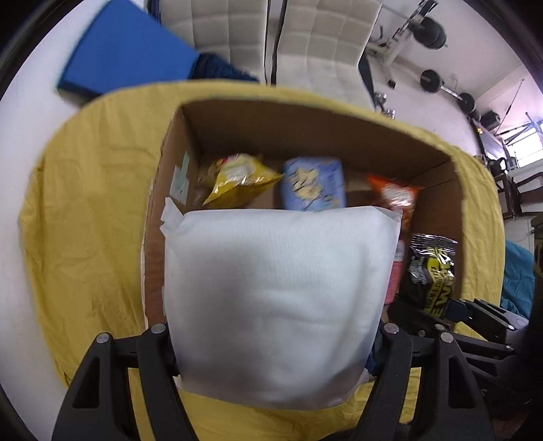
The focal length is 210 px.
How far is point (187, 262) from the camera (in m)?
0.07
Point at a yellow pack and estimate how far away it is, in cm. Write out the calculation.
Position in the image: (242, 178)
Edges: (205, 199), (260, 162)
Size in the image = sqrt((260 - 205)^2 + (199 - 162)^2) = 66 px
Real size ≈ 6.5 cm
Distance from the camera = focal length * real size / size in the image = 210 * 6.5 / 66 = 20.7 cm
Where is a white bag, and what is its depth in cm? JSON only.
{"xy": [274, 299], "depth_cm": 7.2}
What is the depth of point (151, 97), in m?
0.26
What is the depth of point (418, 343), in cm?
6.6
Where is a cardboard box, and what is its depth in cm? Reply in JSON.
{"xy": [206, 130], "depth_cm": 19.8}
